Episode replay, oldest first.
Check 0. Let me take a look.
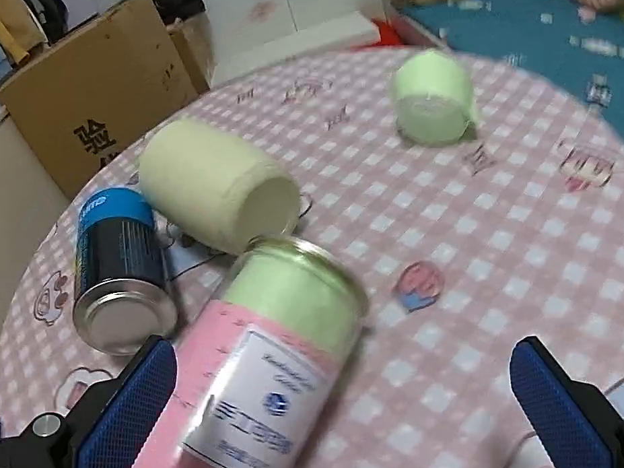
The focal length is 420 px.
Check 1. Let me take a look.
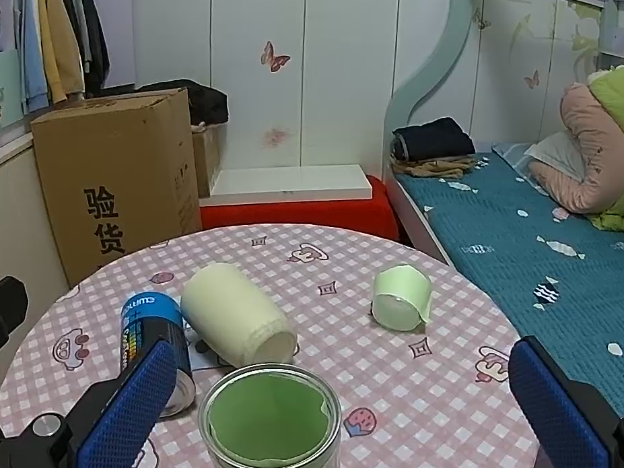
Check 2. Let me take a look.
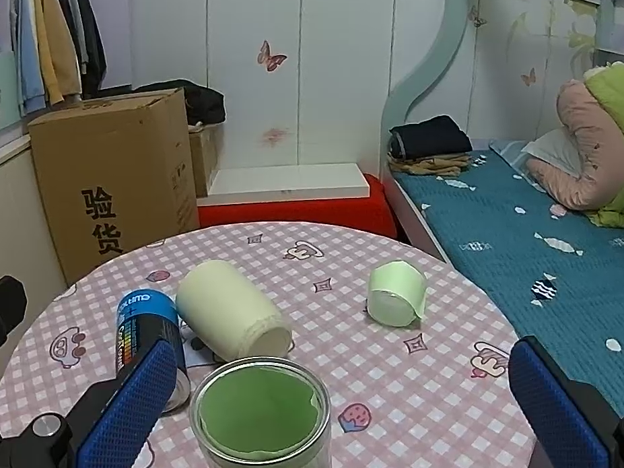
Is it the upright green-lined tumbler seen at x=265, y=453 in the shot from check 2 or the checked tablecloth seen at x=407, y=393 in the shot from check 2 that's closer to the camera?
The upright green-lined tumbler, it seems.
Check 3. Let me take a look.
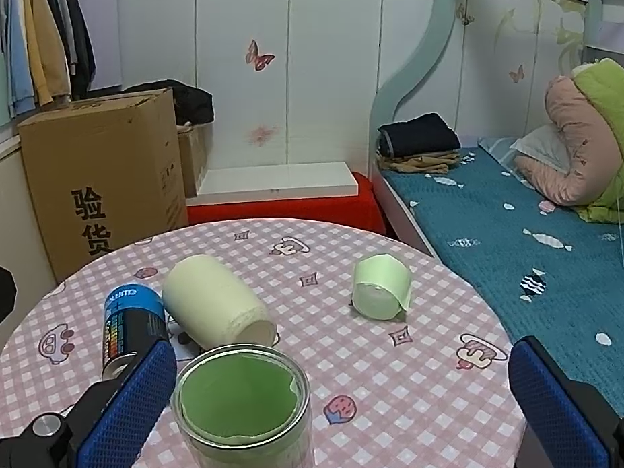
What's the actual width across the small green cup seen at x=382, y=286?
2.4 inches
